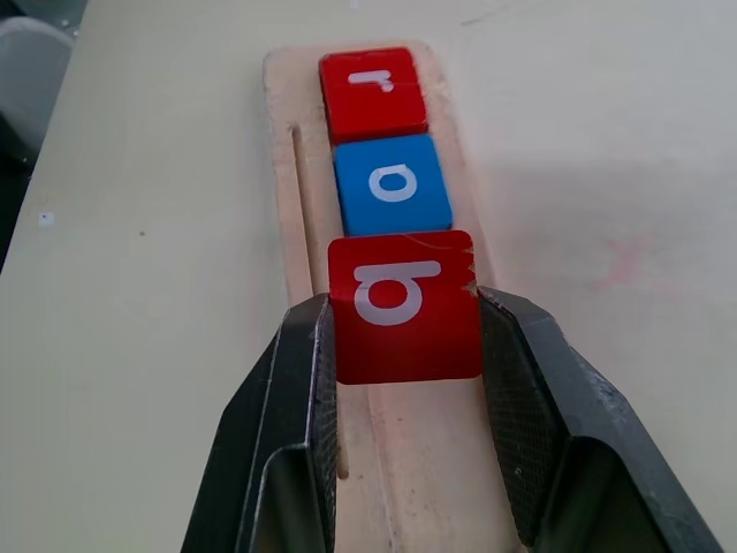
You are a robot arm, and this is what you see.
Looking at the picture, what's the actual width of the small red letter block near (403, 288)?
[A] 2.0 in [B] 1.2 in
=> [B]
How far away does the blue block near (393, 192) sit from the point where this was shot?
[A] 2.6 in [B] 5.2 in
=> [B]
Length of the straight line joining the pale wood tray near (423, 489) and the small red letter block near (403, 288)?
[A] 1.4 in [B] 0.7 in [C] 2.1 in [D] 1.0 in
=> [C]
